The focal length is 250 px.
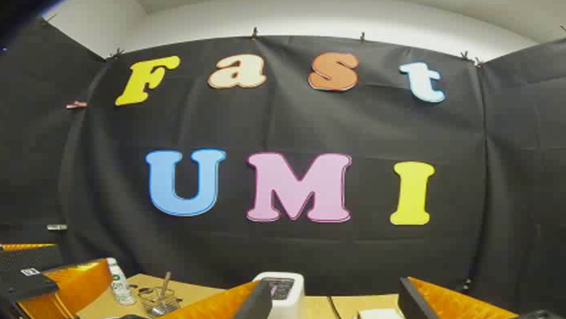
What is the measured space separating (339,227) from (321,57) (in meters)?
0.79

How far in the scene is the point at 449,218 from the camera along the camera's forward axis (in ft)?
2.55

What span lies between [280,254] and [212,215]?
31.3 cm

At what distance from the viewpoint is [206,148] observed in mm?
932

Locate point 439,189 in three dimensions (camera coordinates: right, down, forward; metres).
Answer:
(0.597, 0.115, 0.798)

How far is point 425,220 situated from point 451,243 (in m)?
0.18

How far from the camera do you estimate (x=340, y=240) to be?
0.80 metres

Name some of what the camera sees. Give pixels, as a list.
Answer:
- wire basket [162,300]

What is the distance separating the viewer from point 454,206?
2.565 ft

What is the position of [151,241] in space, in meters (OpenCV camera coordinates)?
(-0.572, 0.343, 0.844)

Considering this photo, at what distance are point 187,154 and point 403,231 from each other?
0.90 meters

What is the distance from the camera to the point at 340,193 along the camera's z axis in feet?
2.72

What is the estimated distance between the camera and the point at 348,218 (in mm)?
812

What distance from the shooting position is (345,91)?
912 millimetres

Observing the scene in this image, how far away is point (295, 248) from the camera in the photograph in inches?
31.83
